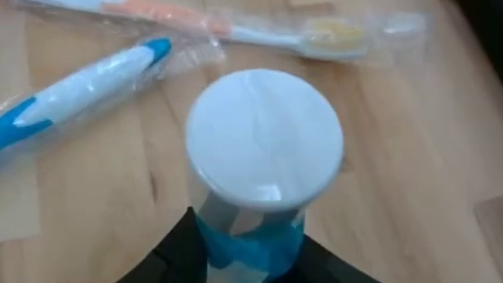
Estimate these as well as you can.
width (the round white cap) (cm) = 2.5
the blue-handled wrapped toothbrush depth (cm) = 13.1
